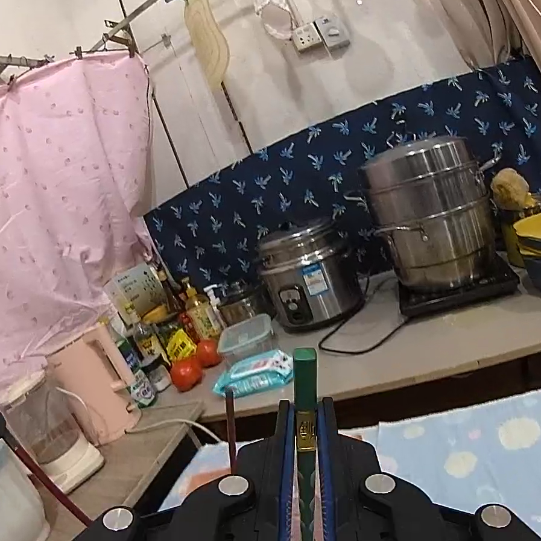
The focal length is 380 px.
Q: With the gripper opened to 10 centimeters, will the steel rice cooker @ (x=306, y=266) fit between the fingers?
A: no
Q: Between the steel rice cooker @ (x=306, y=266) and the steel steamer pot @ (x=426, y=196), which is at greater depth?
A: the steel rice cooker
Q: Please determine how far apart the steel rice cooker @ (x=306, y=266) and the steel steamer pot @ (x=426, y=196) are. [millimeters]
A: 347 millimeters
